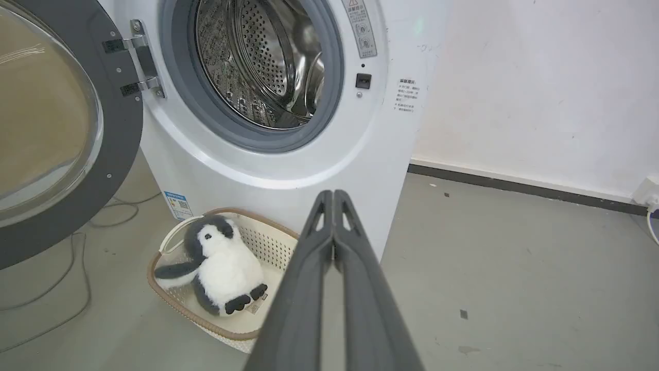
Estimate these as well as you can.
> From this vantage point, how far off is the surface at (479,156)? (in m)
0.922 m
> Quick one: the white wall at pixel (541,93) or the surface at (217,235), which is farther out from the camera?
The white wall at pixel (541,93)
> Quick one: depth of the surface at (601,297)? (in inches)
24.4 in
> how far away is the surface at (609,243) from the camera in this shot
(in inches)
30.2 in
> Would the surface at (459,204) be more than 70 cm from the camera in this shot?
Yes
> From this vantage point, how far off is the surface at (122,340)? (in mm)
512 mm
